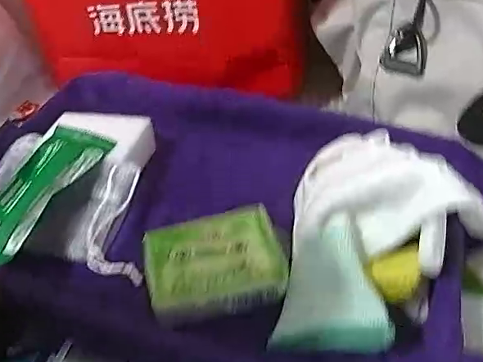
[request] I'd like to know the width of the light green tissue pack seen at 224,263. Report lengths in centimeters. Reply in plain English.
[reply] The light green tissue pack seen at 224,263 has a width of 7.7 centimetres.
